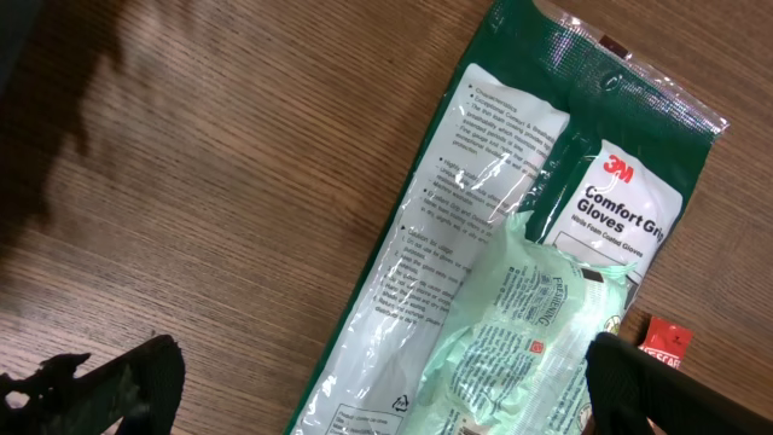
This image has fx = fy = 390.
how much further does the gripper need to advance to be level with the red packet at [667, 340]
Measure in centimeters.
8.2 cm.
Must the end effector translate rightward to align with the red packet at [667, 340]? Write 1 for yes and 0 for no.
1
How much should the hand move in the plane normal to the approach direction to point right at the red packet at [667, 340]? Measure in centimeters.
14.5 cm right, then 7.3 cm down.
